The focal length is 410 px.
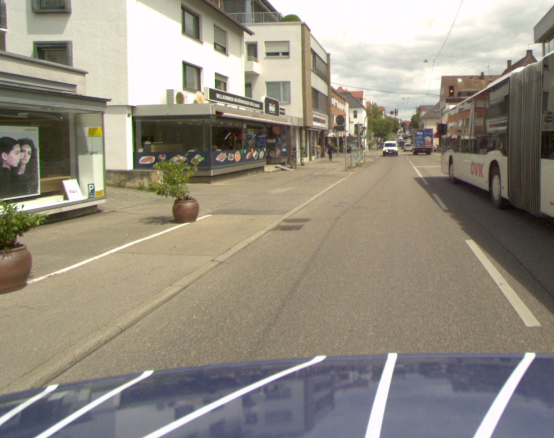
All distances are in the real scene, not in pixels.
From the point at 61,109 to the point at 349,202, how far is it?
6.84 meters

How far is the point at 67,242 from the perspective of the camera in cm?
832

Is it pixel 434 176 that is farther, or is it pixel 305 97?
pixel 305 97

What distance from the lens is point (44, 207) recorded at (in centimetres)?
946

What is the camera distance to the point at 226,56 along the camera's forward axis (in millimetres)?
24427

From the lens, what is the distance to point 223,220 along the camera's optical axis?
32.3 ft

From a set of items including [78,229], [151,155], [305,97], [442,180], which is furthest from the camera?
[305,97]

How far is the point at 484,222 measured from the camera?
7535 mm

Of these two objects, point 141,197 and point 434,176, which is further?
point 434,176

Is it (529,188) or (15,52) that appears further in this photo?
(15,52)

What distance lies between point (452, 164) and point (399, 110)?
45.8 metres

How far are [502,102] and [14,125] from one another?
34.9 feet

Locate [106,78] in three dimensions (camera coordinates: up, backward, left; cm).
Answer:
(527, -1674, 600)

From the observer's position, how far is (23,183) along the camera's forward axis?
29.4ft

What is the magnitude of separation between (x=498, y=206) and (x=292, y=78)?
971 inches

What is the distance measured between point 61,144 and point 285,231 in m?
5.52

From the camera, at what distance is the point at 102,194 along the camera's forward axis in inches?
408

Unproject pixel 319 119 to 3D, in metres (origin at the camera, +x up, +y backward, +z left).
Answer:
(8.79, -36.07, -3.79)

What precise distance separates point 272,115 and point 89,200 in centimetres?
1500

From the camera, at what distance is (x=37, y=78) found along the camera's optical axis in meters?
9.41

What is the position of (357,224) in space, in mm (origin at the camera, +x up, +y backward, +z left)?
(-141, -8526, -1712)

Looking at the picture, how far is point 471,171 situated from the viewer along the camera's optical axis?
10.6 m

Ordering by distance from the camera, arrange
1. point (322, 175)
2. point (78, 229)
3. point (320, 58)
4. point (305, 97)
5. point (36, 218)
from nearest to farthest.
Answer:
1. point (36, 218)
2. point (78, 229)
3. point (322, 175)
4. point (305, 97)
5. point (320, 58)
